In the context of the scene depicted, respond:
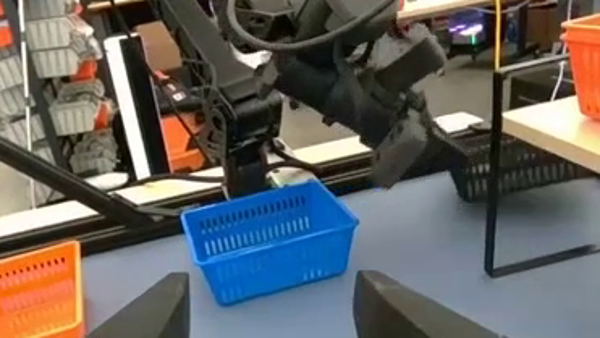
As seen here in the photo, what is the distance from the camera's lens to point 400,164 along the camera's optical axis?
1.503 feet

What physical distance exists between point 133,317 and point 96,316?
1.432ft

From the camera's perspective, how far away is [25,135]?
212.4cm

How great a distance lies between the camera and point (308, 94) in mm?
483

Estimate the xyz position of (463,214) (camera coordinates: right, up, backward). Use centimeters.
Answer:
(16.3, -4.7, -56.5)

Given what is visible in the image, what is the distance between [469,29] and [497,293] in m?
3.47

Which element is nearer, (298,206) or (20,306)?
(20,306)

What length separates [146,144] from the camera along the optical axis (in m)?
2.13

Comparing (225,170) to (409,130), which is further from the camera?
(225,170)

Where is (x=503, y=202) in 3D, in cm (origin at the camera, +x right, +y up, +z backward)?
(20.6, -3.6, -57.6)

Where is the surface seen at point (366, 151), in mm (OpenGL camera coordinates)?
(83, 22, -717)

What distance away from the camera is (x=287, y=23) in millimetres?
464

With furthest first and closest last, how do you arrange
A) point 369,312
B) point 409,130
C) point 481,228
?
point 481,228 > point 409,130 > point 369,312

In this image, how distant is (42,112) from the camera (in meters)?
2.11

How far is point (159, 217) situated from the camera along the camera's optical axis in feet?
1.95

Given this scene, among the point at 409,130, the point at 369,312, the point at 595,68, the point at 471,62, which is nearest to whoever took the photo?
the point at 369,312

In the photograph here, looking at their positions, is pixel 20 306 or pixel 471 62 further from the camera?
pixel 471 62

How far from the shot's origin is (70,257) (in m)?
0.48

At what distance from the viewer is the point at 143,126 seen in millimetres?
2105

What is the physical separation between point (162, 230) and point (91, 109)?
1.93 metres

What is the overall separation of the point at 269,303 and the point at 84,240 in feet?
0.81

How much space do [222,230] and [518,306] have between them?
0.27 metres

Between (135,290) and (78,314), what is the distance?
0.12 meters
